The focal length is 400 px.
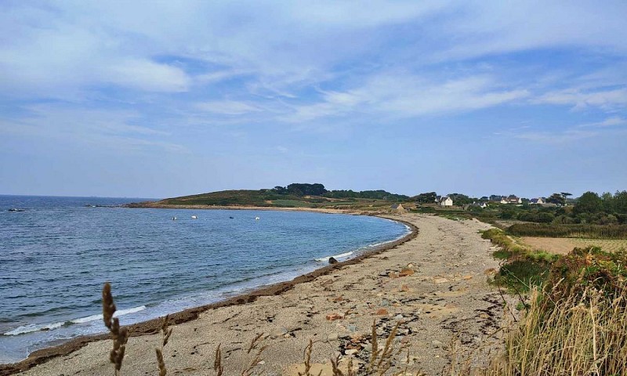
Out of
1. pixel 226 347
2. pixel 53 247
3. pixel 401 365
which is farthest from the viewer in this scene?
pixel 53 247

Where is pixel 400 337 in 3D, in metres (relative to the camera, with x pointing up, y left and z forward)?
(-4.06, -2.38, 10.97)

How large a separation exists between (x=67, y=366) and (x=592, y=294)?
12.3 metres

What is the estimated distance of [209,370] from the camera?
9867mm

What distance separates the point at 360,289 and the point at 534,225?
41885 mm

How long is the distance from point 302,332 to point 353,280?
10.5 meters

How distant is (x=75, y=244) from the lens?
42875 millimetres

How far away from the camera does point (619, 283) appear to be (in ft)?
19.3

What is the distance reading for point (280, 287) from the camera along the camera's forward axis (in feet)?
72.1

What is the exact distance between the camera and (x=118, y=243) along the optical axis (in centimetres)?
4400

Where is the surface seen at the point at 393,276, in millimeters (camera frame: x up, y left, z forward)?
(-4933, -4451, 22547)

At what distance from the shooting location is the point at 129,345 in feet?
40.8

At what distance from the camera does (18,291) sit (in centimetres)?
2156

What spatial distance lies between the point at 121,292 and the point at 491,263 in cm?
2129

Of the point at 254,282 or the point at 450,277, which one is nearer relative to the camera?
the point at 450,277

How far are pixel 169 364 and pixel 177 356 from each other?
618 millimetres

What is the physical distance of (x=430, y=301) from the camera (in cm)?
1509

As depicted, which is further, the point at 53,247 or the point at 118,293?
the point at 53,247

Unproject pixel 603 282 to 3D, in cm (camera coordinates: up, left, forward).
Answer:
(-155, -475, 659)

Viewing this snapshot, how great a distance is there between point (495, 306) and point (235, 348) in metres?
8.47

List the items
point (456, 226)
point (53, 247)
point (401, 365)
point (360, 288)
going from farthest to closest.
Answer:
point (456, 226), point (53, 247), point (360, 288), point (401, 365)

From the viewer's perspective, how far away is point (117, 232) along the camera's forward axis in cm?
5741

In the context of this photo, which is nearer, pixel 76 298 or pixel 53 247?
pixel 76 298
